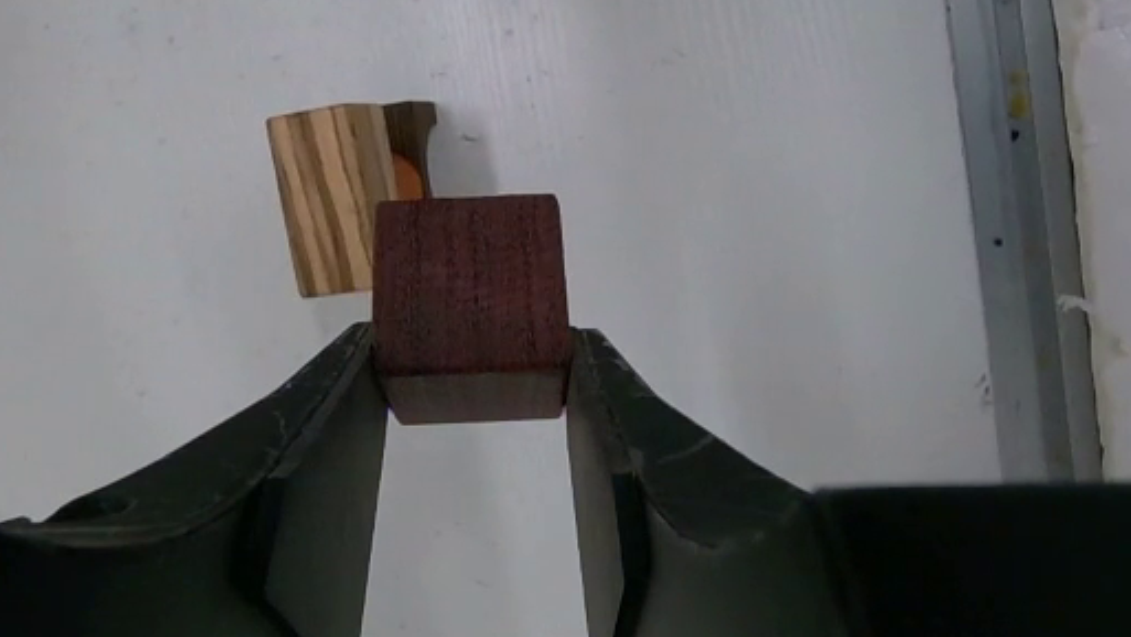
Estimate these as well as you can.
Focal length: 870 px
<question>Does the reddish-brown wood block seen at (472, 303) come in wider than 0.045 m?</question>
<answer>Nope</answer>
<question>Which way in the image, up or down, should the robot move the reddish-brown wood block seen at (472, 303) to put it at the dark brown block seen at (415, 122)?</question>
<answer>Up</answer>
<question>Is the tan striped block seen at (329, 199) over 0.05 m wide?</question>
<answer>Nope</answer>
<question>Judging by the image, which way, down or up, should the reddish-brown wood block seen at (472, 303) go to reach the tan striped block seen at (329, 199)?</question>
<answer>Up</answer>
